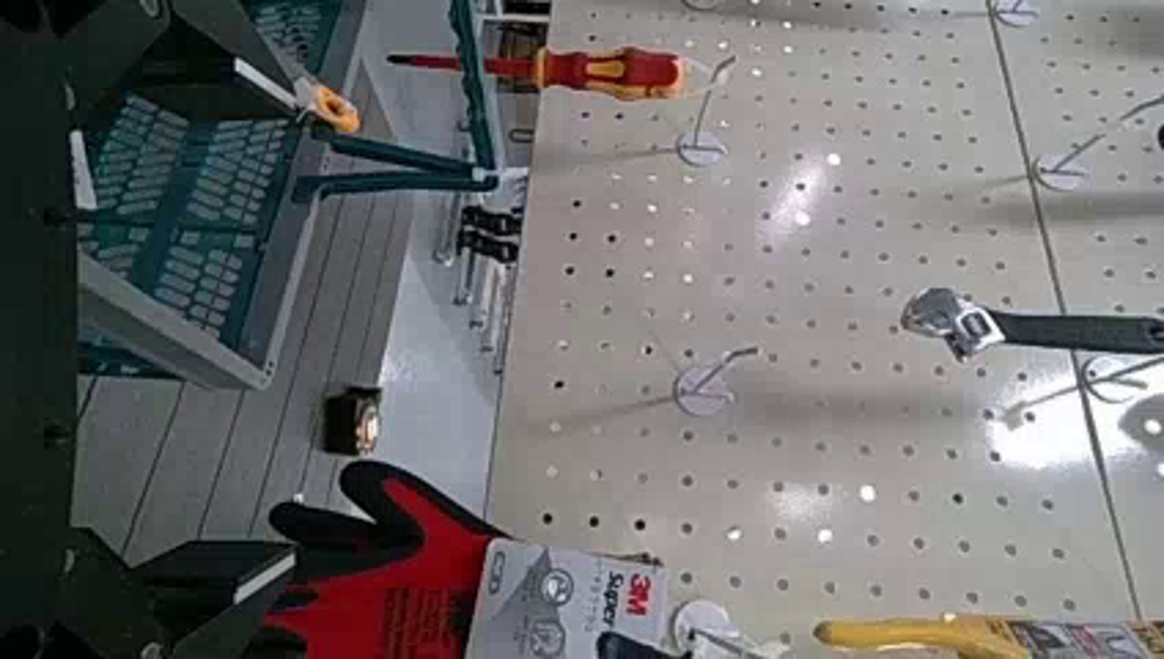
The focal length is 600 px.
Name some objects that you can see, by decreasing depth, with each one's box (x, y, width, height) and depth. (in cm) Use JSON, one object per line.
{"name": "metal pegboard hook", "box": [675, 55, 63, 112], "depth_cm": 47.6}
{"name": "metal pegboard hook", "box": [1032, 93, 132, 99], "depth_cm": 46.8}
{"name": "metal pegboard hook", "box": [1082, 354, 82, 50], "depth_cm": 40.5}
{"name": "metal pegboard hook", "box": [673, 346, 87, 71], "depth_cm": 40.1}
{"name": "red and yellow screwdriver", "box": [387, 47, 297, 55], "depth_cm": 39.3}
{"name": "red and black glove", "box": [253, 461, 249, 198], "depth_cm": 26.3}

